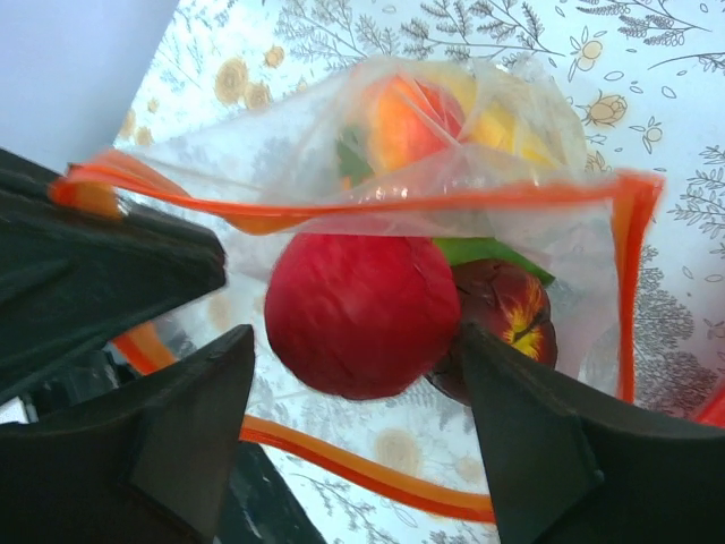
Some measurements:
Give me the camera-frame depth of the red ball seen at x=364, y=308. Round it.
13 cm
